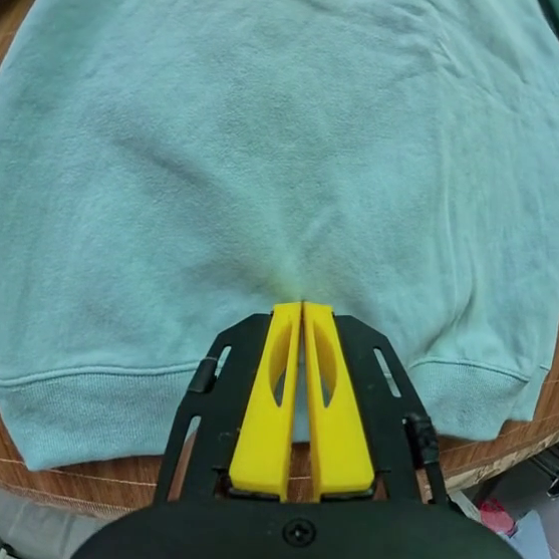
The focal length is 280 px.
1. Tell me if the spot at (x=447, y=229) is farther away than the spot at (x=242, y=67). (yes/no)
Yes.
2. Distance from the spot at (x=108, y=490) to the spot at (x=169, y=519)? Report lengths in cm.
21.2 centimetres.
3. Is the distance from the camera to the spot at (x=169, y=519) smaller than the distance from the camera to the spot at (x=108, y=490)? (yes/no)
Yes.
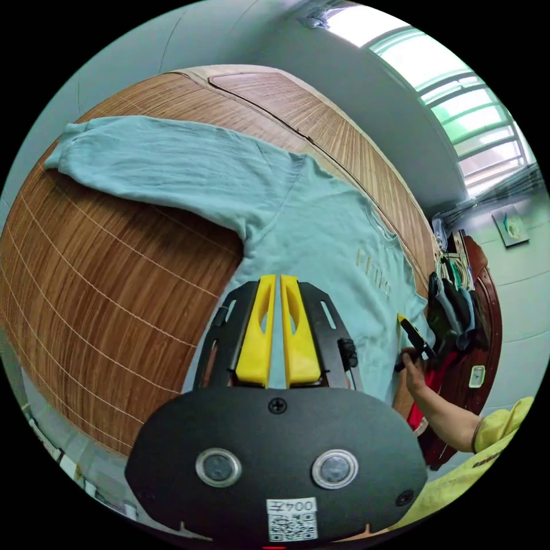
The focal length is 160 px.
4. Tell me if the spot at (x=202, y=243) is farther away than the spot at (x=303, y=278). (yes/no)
No.
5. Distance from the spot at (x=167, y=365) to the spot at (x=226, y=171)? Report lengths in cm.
29.5 centimetres.
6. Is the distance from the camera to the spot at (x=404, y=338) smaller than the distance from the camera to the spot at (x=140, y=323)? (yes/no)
No.
